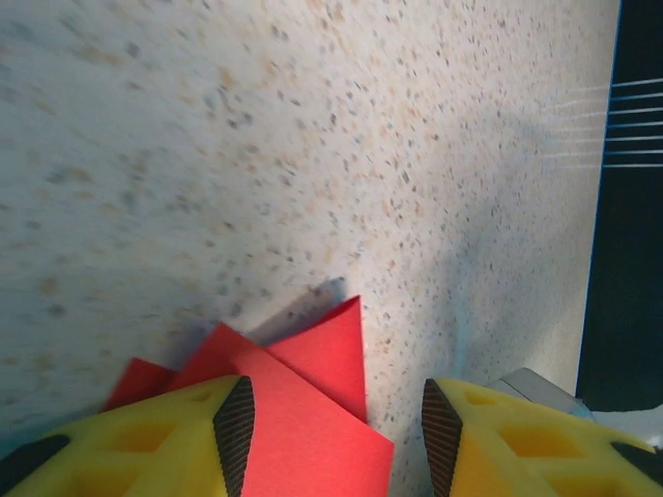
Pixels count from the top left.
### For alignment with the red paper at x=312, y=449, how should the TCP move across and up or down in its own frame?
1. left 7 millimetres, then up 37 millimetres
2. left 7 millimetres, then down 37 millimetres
2

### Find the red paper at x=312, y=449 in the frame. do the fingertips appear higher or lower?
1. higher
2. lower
1

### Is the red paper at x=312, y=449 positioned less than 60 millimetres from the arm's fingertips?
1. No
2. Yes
2

